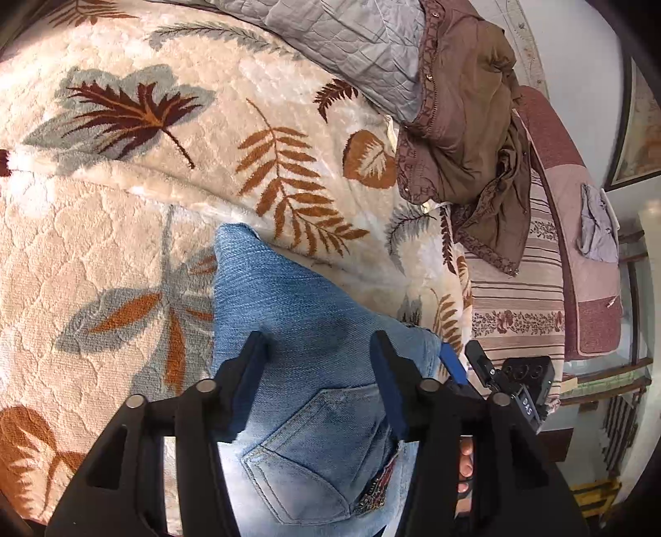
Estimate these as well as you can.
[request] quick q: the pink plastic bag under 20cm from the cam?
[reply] Not in frame.
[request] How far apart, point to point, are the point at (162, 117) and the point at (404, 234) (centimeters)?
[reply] 34.9
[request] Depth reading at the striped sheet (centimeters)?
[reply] 48.7
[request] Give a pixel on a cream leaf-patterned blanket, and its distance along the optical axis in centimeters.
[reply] (103, 206), 11.2cm
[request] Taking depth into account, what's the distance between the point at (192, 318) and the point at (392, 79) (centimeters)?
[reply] 41.7
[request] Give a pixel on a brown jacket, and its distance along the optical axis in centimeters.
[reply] (467, 136), 31.0cm
